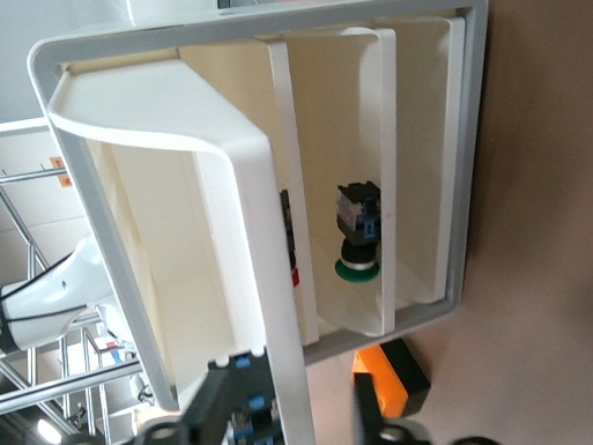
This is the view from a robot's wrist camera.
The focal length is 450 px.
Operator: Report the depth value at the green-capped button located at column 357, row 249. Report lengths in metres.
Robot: ~0.361 metres.
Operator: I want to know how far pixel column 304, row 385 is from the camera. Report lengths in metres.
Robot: ~0.153 metres.
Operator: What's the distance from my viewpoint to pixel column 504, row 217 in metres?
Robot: ~0.347 metres.
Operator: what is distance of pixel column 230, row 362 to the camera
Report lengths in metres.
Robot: ~0.195 metres.
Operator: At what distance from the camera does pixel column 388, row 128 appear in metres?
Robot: ~0.308 metres.
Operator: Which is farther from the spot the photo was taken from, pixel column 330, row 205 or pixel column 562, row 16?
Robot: Pixel column 330, row 205.
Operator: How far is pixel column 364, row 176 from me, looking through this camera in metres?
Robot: ~0.358 metres.
